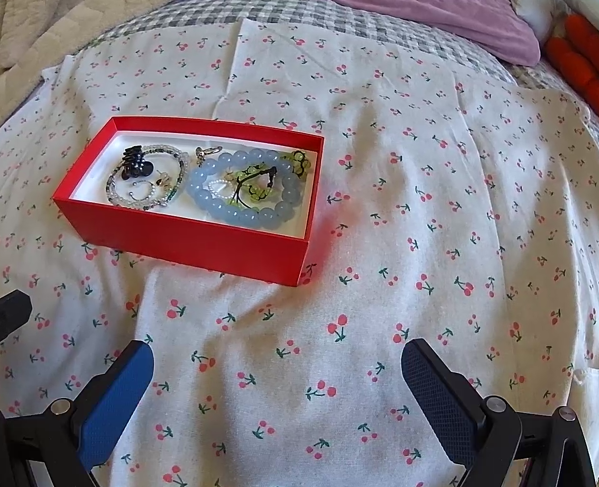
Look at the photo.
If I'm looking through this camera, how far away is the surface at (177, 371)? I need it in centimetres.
roughly 16.7 cm
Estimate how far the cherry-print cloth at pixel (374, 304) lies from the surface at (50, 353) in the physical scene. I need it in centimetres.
roughly 24.2 cm
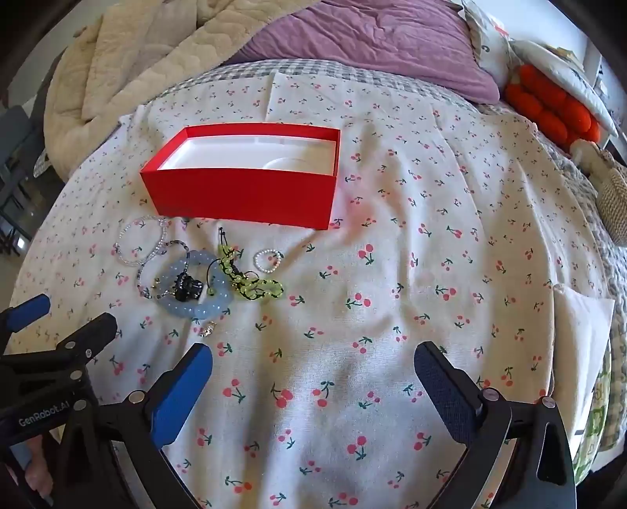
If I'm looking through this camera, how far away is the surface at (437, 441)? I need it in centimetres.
roughly 12.2 cm
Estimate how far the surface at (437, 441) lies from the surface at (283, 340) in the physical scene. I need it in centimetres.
roughly 13.4 cm
